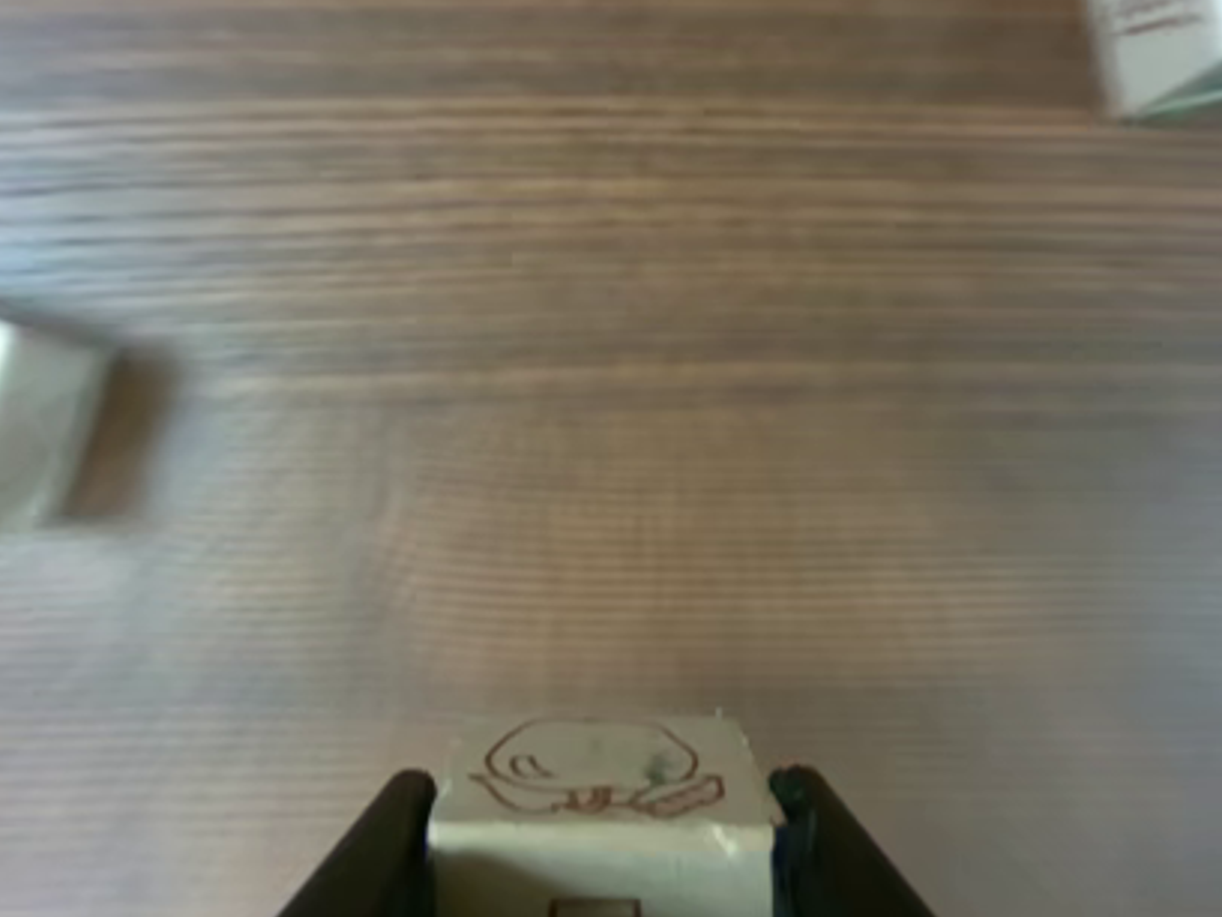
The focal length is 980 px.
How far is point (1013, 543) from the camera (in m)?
0.160
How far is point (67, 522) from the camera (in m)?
0.154
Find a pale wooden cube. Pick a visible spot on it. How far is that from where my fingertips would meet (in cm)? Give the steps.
Where the fingertips would meet: at (599, 826), depth ≈ 9.5 cm
Pale wooden cube: at (603, 819), depth ≈ 8.2 cm
Forward = object depth - fingertip depth = 8.2 - 9.5 = -1.3 cm
Right of the fingertips ≈ 0.0 cm
Down from the fingertips ≈ -0.5 cm
Straight-line distance = √(forward² + right² + down²) = √((-1.3)² + 0.0² + (-0.5)²) = 1.4 cm
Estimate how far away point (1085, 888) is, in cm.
16.2
